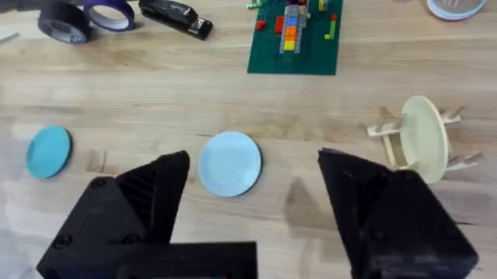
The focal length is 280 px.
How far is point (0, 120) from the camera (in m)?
0.682
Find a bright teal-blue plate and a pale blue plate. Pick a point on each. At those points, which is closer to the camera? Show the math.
Bright teal-blue plate: pixel (47, 151), depth ≈ 61.2 cm
Pale blue plate: pixel (230, 162), depth ≈ 49.3 cm
Comparison: 49.3 < 61.2
Answer: pale blue plate
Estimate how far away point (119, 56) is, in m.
0.636
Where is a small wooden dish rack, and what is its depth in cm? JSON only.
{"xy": [392, 136], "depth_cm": 43.6}
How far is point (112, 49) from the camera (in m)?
0.648
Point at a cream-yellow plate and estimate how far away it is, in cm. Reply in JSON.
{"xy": [426, 139], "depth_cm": 35.8}
